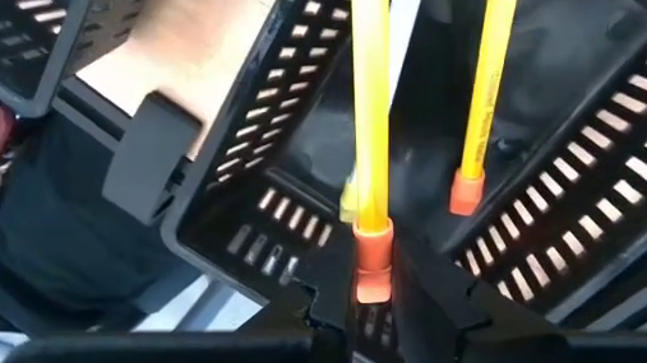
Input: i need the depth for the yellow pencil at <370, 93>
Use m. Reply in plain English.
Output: Relative to the camera, the yellow pencil at <370, 93> sits at a depth of 0.082 m.
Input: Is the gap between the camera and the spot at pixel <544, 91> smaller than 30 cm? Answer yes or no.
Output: yes
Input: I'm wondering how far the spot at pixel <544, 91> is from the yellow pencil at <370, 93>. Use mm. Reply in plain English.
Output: The real-world distance between the yellow pencil at <370, 93> and the spot at pixel <544, 91> is approximately 89 mm.
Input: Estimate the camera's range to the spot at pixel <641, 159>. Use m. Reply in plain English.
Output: Along the camera's viewing axis, the spot at pixel <641, 159> is 0.112 m out.
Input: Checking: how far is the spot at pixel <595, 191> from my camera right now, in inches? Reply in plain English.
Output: The z-distance from the camera to the spot at pixel <595, 191> is 4.8 in.
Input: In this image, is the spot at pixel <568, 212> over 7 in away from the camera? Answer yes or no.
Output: no
